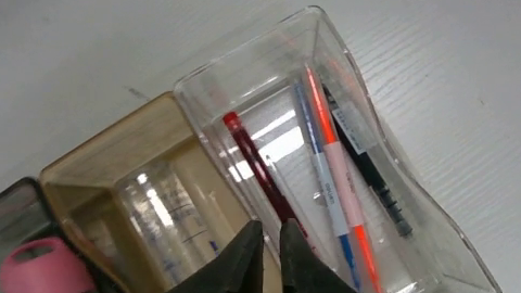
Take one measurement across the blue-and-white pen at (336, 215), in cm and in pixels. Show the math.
Physical span ~ 12.9 cm
Endpoints: (294, 81), (360, 289)
Span in pixels = sqrt((360 - 294)**2 + (289 - 81)**2) = 218 px
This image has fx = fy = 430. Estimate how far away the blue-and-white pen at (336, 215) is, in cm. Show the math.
Distance from the camera = focal length * physical span / span in pixels = 430 * 12.9 / 218 = 25.4 cm
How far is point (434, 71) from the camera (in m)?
0.26
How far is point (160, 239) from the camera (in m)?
0.26
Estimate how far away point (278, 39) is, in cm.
21.2
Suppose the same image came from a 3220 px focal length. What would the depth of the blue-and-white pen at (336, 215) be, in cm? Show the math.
Distance from the camera = focal length * physical span / span in pixels = 3220 * 12.9 / 218 = 190.5 cm
